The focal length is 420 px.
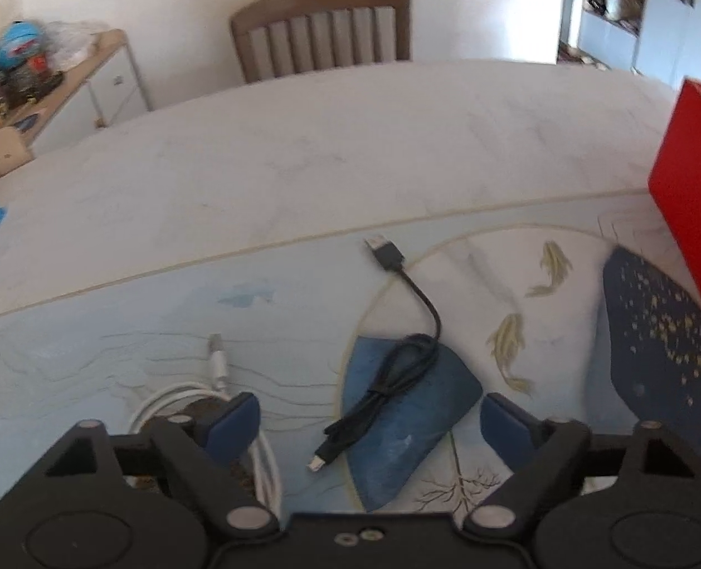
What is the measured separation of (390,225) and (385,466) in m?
0.158

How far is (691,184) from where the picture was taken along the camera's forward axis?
0.692 ft

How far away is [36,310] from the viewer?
0.267 metres

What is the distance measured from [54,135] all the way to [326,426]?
70.8 cm

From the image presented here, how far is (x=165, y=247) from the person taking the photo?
0.289 metres

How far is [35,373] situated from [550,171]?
0.422 metres

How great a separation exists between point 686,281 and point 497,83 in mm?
305

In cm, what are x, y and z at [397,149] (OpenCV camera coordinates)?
(3.8, -11.4, 33.5)

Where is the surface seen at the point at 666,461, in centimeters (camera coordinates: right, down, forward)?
(7.2, 4.0, 6.8)

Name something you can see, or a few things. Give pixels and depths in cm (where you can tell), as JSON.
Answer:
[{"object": "short black USB cable", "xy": [393, 362]}, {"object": "brown wooden chair", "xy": [321, 28], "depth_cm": 91.9}, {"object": "painted bench mat", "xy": [103, 345], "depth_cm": 23.7}, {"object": "coiled white charging cable", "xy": [219, 369]}]

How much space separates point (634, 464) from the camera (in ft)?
0.216

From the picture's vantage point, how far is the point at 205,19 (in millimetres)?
890

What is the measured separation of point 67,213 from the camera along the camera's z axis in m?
0.348

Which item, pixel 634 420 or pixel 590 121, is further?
pixel 590 121

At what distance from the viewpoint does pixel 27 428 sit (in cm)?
19.9

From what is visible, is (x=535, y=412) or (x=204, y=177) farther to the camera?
(x=204, y=177)

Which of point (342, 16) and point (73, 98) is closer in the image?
point (73, 98)

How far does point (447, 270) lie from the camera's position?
0.245 metres
